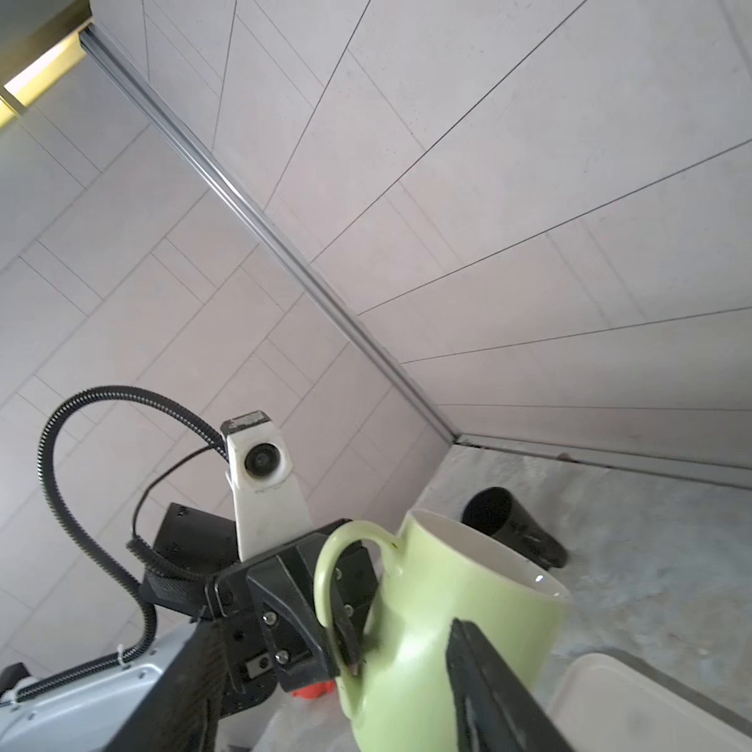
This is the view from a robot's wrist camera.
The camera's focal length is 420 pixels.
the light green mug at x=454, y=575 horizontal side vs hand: right
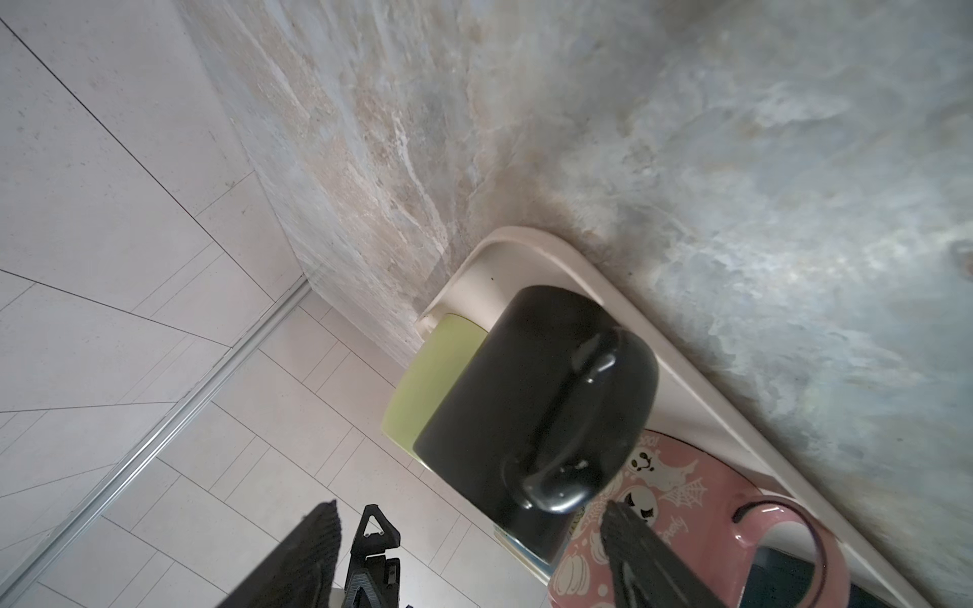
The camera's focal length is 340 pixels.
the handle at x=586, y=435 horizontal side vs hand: right
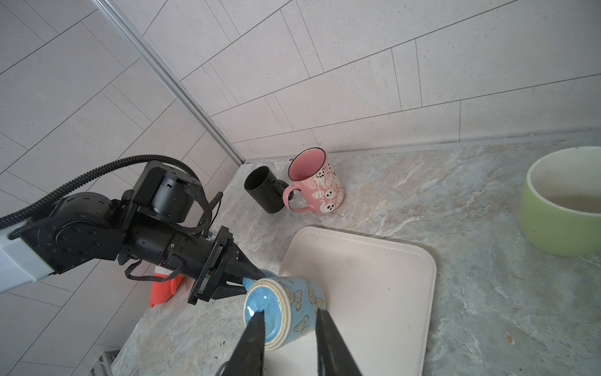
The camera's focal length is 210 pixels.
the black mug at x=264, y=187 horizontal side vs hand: left
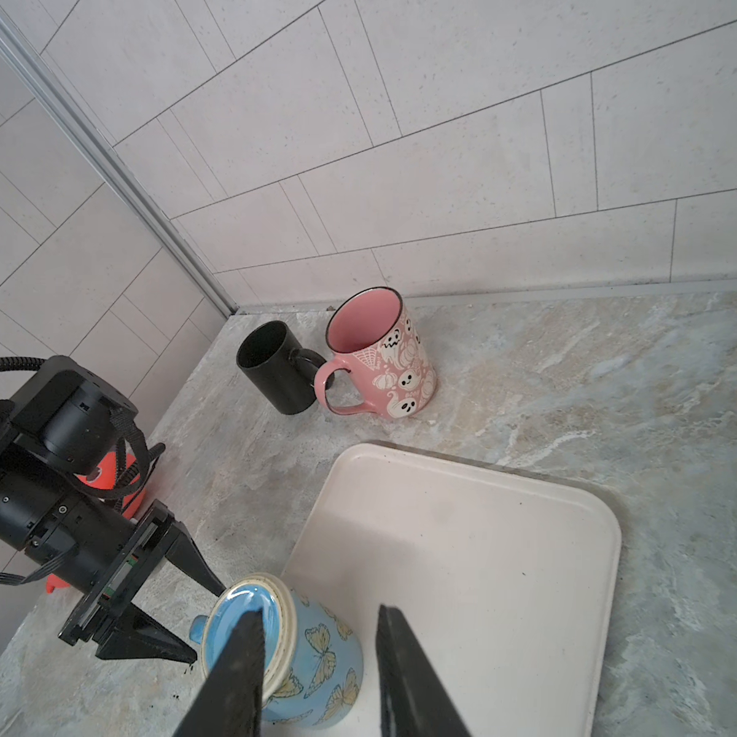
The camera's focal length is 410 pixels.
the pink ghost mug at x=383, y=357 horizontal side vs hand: right
